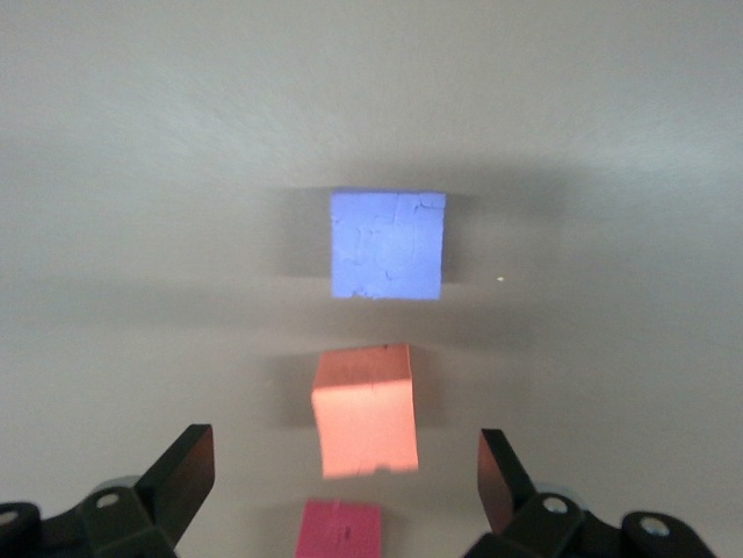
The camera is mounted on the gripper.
The real-world distance between the pinkish-red cube at (340, 530) and the orange block at (366, 410) is approximately 125 millimeters.
To fit around the purple-blue cube at (387, 247), the fingers should spread 61 millimeters.
Out of the orange block and the pinkish-red cube at (340, 530), the one further from the camera is the pinkish-red cube.
